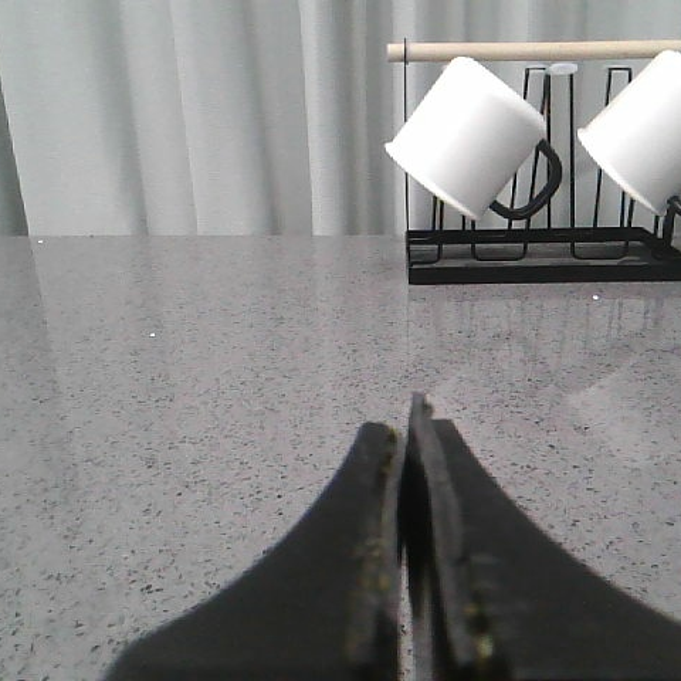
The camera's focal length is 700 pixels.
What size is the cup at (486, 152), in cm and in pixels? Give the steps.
True size ≈ 12.2 cm
Edges: (422, 102), (548, 200)
Apparent size = sqrt((548 - 422)^2 + (200 - 102)^2) = 160 px
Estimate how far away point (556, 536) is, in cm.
26.1
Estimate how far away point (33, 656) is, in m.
0.212
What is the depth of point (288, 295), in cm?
53.4
